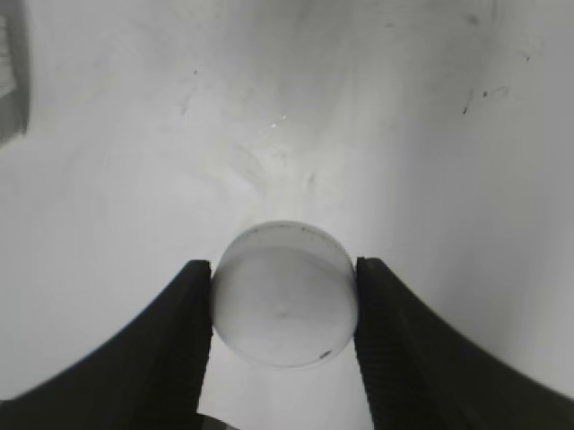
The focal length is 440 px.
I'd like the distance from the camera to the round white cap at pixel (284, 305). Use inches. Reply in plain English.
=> Relative to the camera, the round white cap at pixel (284, 305) sits at a depth of 4.4 in.
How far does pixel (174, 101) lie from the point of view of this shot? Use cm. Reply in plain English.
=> Seen from the camera, pixel (174, 101) lies at a depth of 18.9 cm.
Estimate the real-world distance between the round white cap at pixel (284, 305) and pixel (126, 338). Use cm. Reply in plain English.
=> The direct distance between the round white cap at pixel (284, 305) and pixel (126, 338) works out to 4.1 cm.
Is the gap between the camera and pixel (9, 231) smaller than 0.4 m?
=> Yep.
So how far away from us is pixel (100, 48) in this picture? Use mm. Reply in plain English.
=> Pixel (100, 48) is at a depth of 181 mm.
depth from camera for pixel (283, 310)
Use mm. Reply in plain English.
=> Looking through the camera, pixel (283, 310) is about 111 mm away.
